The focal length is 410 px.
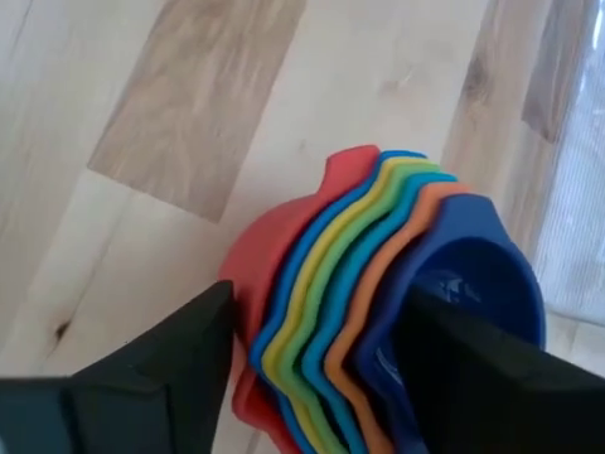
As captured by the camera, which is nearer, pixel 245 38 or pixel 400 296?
pixel 400 296

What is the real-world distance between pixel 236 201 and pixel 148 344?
0.254 ft

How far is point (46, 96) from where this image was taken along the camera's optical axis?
0.111m

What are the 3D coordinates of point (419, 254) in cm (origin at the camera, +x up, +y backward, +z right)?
(-0.6, -8.7, 2.4)

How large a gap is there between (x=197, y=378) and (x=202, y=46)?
106 mm

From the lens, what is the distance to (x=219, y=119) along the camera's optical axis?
136 mm

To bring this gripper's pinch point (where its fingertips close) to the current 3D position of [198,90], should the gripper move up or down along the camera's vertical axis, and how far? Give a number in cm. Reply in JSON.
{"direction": "up", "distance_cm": 6.5}

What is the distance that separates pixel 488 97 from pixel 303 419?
6.81 inches

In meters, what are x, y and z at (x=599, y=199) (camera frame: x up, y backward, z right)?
(0.015, -0.245, 0.169)

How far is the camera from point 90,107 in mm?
117

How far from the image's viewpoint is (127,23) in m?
0.122

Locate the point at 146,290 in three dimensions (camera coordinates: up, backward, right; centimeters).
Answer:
(-2.0, -12.5, -4.9)

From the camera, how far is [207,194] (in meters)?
0.134

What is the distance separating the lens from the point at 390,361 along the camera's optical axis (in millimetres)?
97

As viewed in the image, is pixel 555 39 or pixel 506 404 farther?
pixel 555 39

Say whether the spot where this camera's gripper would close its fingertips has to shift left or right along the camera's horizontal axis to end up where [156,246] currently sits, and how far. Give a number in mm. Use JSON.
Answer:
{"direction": "left", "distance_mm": 49}

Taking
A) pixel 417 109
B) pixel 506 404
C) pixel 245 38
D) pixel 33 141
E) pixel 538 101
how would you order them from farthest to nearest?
1. pixel 538 101
2. pixel 417 109
3. pixel 245 38
4. pixel 33 141
5. pixel 506 404

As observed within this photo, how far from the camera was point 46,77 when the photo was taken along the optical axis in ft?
0.364

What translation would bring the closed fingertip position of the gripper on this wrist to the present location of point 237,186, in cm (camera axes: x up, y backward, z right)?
(3.4, -3.0, -2.5)

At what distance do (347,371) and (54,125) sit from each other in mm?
103

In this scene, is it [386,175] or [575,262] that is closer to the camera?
[386,175]

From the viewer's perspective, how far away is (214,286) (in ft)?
0.324

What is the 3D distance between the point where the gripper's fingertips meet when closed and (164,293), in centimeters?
5.0

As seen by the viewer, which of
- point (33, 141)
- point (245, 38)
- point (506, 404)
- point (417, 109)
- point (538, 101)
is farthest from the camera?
point (538, 101)

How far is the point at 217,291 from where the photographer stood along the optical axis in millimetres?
95

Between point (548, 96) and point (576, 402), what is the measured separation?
0.700 ft

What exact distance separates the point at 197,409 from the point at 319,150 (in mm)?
105
